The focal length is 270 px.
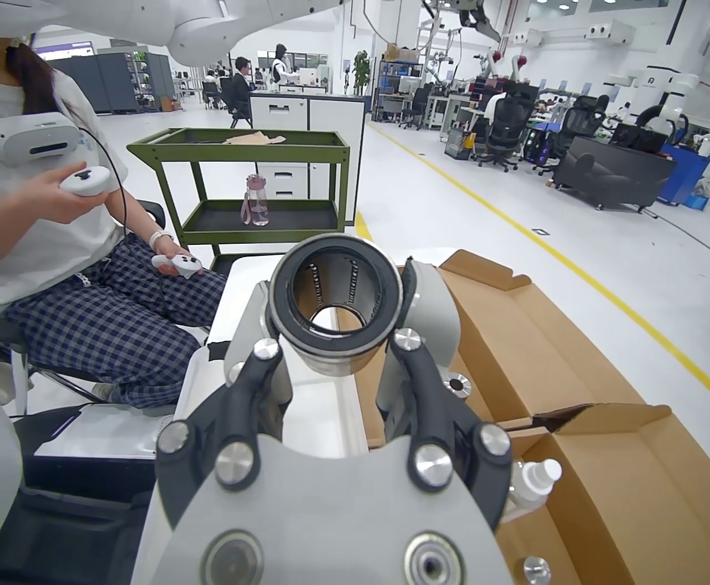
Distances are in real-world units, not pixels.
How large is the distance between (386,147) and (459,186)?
1930 mm

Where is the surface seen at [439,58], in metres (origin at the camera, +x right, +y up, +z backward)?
(2.028, 4.654, -5.181)

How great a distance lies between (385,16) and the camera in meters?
5.101

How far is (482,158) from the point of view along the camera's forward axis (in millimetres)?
4088

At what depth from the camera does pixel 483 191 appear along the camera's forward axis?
3.018m

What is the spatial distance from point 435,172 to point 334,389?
3721 millimetres

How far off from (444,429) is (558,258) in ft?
8.088

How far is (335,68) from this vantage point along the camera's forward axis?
5.676 m

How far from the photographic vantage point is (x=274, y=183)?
2.056 m

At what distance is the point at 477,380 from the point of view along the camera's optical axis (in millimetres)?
398

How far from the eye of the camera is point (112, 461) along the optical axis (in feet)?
1.671

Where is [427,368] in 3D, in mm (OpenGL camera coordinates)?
(26, -27, -81)

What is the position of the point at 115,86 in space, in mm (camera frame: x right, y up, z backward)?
(-4385, 3838, -4794)

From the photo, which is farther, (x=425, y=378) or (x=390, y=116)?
(x=390, y=116)

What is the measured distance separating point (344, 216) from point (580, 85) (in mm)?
6972

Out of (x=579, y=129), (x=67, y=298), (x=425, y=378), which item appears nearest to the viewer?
(x=425, y=378)

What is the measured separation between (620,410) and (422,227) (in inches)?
79.38

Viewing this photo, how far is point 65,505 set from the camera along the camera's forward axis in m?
0.481

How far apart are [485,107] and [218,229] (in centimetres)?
460.4

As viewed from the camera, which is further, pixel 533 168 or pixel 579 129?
pixel 533 168

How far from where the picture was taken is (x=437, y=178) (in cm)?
327.4

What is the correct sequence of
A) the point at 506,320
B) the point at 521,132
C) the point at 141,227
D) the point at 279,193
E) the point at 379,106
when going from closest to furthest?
the point at 506,320 → the point at 141,227 → the point at 279,193 → the point at 521,132 → the point at 379,106
